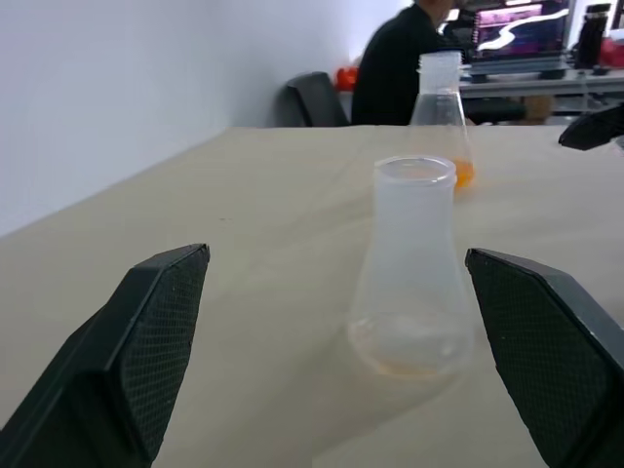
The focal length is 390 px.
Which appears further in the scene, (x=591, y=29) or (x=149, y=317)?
(x=591, y=29)

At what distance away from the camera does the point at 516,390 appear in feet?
0.263

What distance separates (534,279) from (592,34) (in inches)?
54.02

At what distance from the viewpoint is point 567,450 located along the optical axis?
0.065 m

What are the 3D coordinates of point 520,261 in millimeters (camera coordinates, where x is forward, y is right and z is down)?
(83, 46, 6)

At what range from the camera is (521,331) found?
0.254 ft

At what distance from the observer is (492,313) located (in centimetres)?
9.1

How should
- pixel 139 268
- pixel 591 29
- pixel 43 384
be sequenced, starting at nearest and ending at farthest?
1. pixel 43 384
2. pixel 139 268
3. pixel 591 29

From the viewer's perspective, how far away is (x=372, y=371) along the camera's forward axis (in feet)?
0.819

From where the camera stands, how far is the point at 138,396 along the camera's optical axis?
6.3cm

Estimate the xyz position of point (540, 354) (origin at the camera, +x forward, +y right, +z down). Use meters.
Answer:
(0.071, 0.043, 0.023)

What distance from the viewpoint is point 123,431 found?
0.203 feet

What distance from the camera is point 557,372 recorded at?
0.219 feet

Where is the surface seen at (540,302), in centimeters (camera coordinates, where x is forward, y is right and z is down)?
(7.1, 4.3, 1.3)

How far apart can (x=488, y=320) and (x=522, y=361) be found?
0.017 meters

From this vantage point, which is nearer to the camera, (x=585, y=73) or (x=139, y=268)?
(x=139, y=268)

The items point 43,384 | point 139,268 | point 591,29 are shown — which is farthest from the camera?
point 591,29

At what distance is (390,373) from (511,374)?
0.577ft

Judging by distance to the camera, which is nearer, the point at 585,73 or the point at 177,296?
the point at 177,296

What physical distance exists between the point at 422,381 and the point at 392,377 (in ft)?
0.062

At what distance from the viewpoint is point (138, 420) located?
0.206 feet

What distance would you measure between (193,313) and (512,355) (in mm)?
71

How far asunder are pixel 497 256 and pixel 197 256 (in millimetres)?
71
